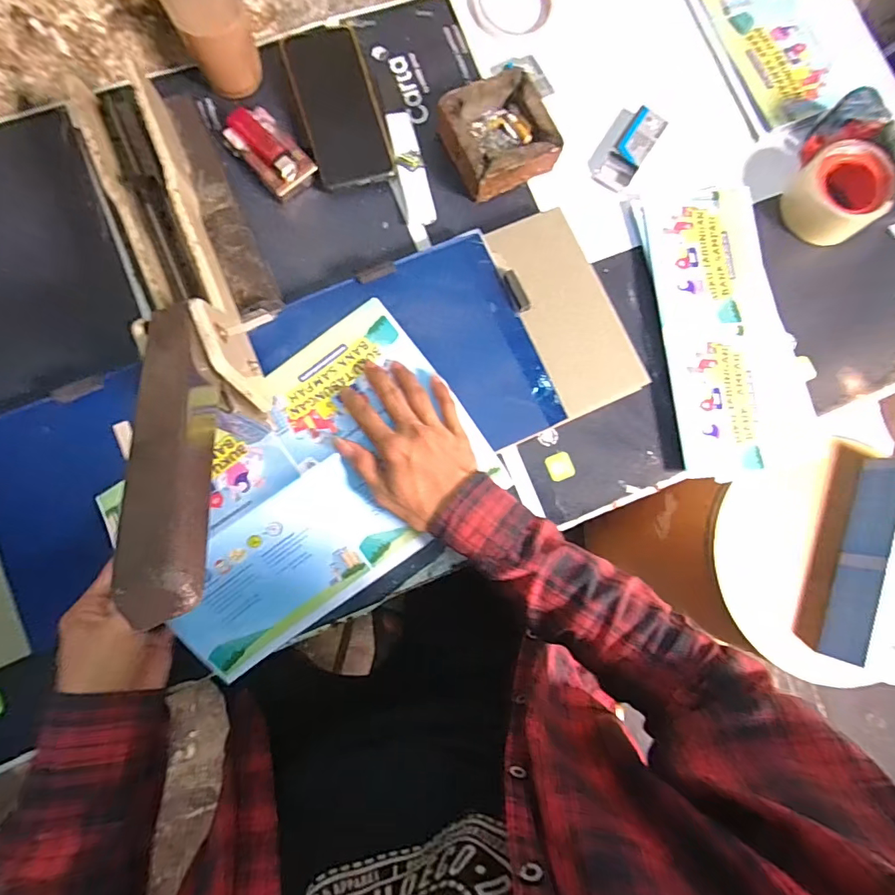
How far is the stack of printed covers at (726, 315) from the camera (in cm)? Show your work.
Edges: (700, 191), (756, 470)
Physical size: about 29.2 cm
Apparent size = sqrt((756 - 700)^2 + (470 - 191)^2) = 285 px
Focal length: about 470 px
Depth = focal length * physical size / apparent size = 470 * 29.2 / 285 = 48.2 cm
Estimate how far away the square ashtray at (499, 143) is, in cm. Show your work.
Edges: (472, 82), (525, 184)
Physical size: about 11.7 cm
Apparent size = sqrt((525 - 472)^2 + (184 - 82)^2) = 115 px
Depth = focal length * physical size / apparent size = 470 * 11.7 / 115 = 47.8 cm
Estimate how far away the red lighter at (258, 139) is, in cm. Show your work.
Edges: (231, 113), (297, 174)
Physical size: about 9.0 cm
Apparent size = sqrt((297 - 231)^2 + (174 - 113)^2) = 90 px
Depth = focal length * physical size / apparent size = 470 * 9.0 / 90 = 47.0 cm
